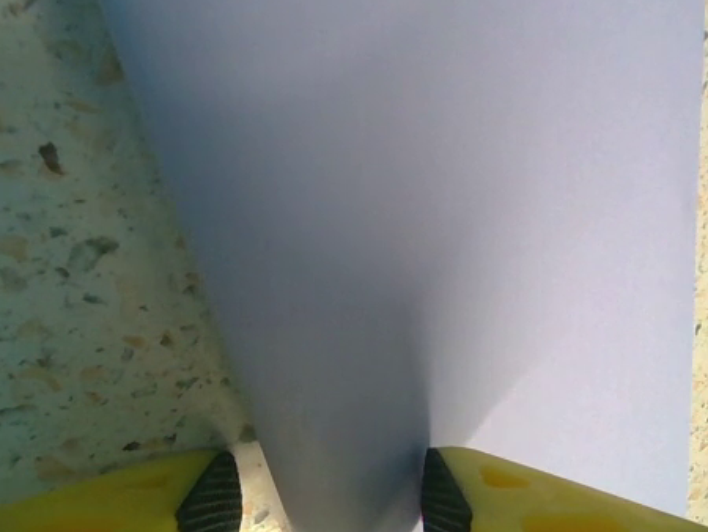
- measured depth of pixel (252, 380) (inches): 3.4
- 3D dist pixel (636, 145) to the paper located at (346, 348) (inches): 2.4
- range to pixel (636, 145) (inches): 4.2
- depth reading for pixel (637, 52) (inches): 3.9
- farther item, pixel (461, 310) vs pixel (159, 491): pixel (461, 310)
